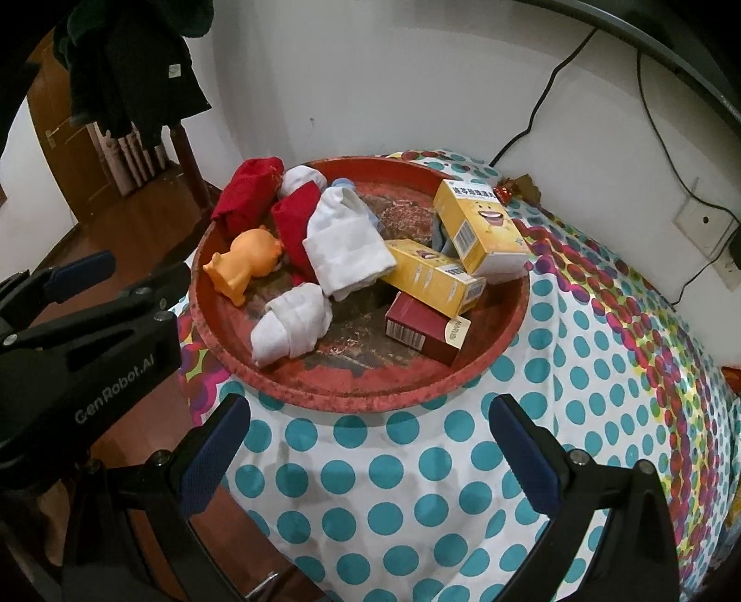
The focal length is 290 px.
range to the round red tray @ [356, 368] (cm) = 22.2
the dark red box @ [415, 324] width (real) (cm) = 3.4
the dark red box @ [415, 324] size along longest axis (cm) = 6.1
